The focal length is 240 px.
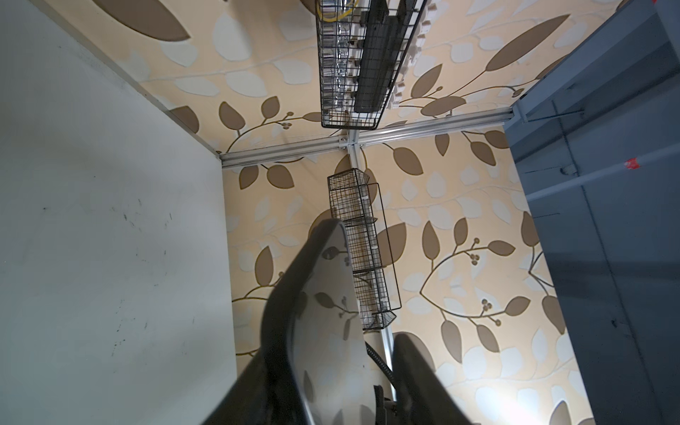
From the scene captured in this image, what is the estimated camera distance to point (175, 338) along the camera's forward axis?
0.41 metres

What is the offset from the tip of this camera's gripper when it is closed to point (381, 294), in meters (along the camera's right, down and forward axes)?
(0.120, 0.165, 0.577)

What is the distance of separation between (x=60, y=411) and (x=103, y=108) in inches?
13.80

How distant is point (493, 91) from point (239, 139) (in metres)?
0.74

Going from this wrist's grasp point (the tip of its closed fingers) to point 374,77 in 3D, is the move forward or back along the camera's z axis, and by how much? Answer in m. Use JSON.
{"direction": "forward", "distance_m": 0.196}

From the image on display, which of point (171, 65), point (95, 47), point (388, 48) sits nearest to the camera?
point (388, 48)

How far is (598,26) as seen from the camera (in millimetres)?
513

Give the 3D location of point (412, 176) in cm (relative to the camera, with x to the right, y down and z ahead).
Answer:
(23.8, -10.9, 76.9)

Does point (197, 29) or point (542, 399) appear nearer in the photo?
point (197, 29)

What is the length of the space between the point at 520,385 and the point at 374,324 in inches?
19.15

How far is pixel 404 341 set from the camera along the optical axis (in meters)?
0.08

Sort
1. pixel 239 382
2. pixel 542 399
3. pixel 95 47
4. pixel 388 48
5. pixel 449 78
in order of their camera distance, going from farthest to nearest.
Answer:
pixel 542 399 > pixel 449 78 > pixel 95 47 > pixel 388 48 > pixel 239 382

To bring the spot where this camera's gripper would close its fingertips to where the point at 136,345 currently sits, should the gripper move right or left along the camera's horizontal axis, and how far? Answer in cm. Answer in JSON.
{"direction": "left", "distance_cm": 28.7}

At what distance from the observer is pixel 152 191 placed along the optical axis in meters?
0.41

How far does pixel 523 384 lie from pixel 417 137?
29.25 inches

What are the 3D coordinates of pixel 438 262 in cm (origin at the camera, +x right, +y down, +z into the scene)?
(30.2, 14.2, 71.9)

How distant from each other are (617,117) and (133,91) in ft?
11.03

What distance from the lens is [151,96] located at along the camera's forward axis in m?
0.47

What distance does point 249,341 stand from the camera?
2.233 ft

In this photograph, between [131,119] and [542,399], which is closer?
[131,119]

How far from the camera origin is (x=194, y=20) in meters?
0.36

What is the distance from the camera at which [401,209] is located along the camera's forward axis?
0.75m

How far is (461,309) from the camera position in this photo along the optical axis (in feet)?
2.28

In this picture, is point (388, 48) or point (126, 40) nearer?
point (388, 48)

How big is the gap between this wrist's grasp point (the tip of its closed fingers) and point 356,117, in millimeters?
322

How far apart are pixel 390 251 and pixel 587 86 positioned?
2946mm

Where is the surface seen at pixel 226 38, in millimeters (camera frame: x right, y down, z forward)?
(-188, -271, 393)
